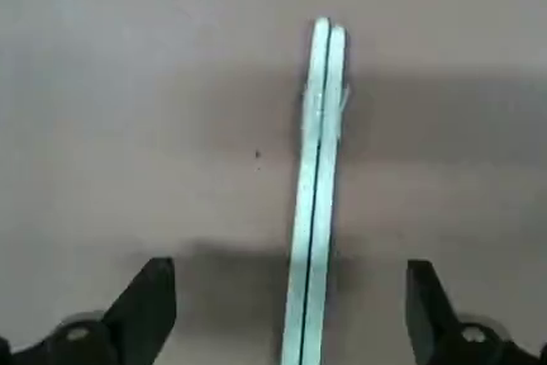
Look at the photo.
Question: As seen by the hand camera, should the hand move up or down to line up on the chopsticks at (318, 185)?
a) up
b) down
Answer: a) up

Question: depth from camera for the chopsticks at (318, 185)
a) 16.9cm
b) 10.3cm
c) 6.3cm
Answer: a) 16.9cm

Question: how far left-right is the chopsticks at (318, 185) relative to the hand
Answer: 0.8cm to the right

